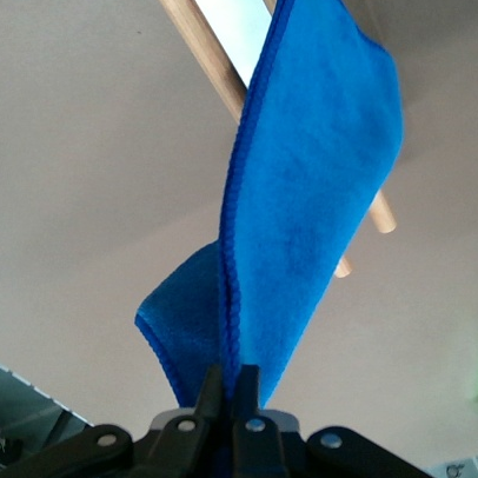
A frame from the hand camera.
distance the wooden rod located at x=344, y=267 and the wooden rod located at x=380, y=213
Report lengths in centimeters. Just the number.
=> 4.8
